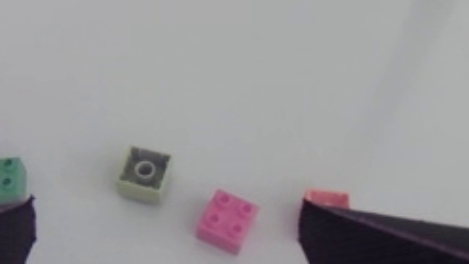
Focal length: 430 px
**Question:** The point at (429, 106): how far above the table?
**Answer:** 0.0 cm

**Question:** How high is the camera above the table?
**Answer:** 27.3 cm

